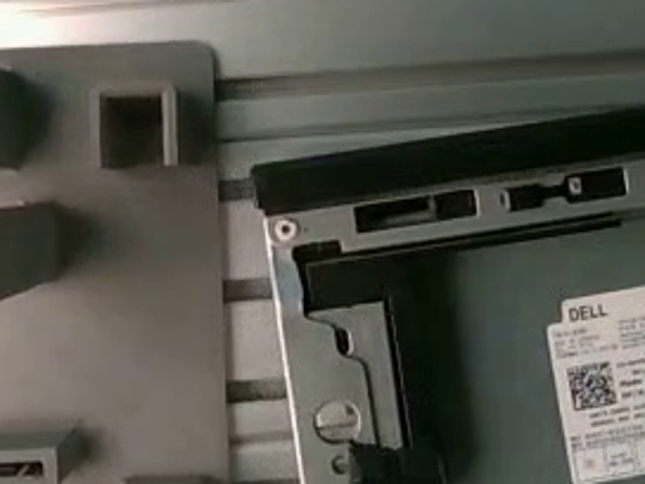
Which lies at the greater depth: the spot at x=356, y=39 or the spot at x=397, y=264? the spot at x=356, y=39
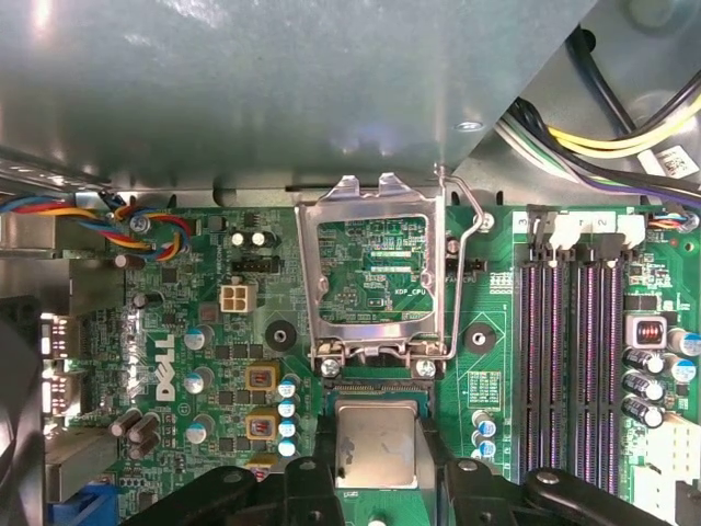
Which lies at the greater depth: the spot at x=497, y=476 or the spot at x=386, y=326? the spot at x=386, y=326
